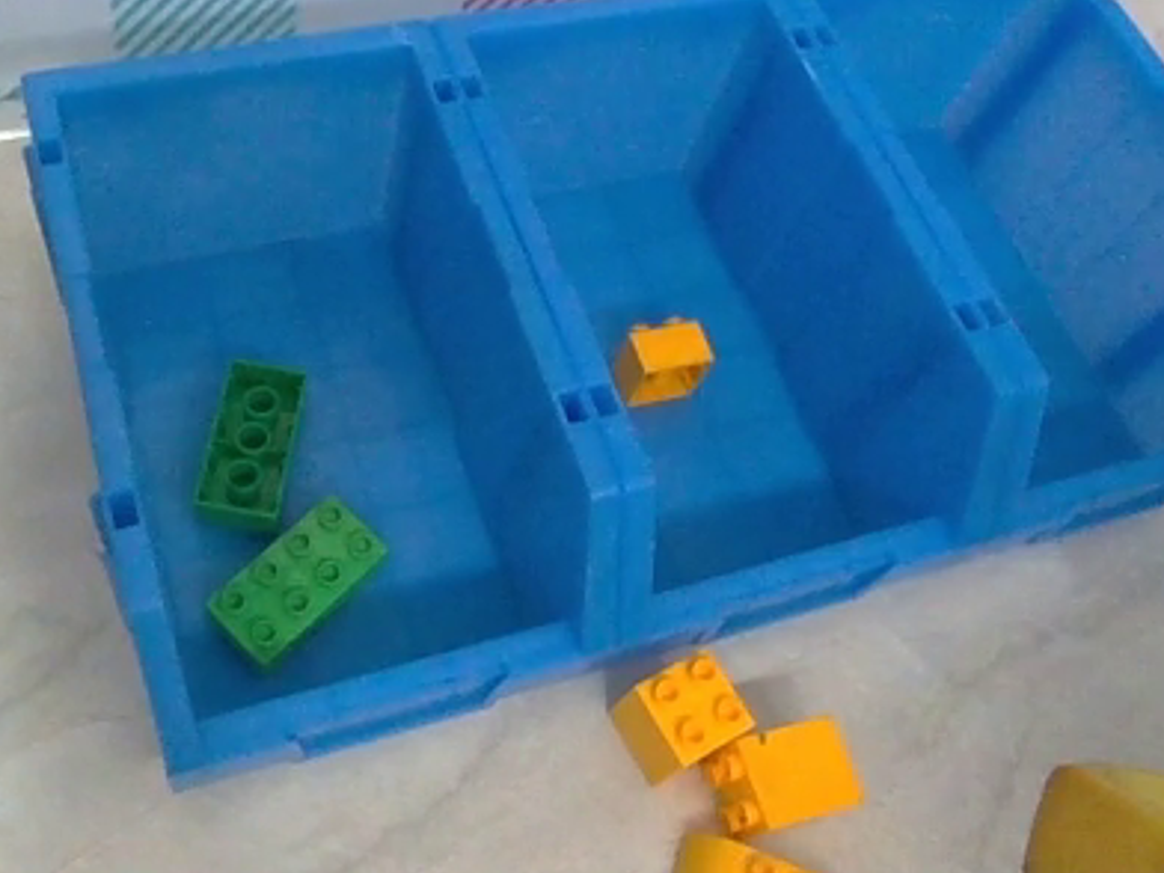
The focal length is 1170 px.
Question: To hold on to the blue tray at [895, 227] for as long as possible while panning, which way should the camera go, right or left?
Answer: Right

Question: Should a claim that the green lego at [301, 580] takes up less space than the blue tray at [895, 227] be corrected?
Answer: No

Question: The blue tray at [895, 227] lands on which side, right or left, if the image is flipped top-to-bottom?
Answer: Right

Question: The green lego at [301, 580] would fall on which page of a book spread, left or right, if the image is printed mirrored?
Answer: Right

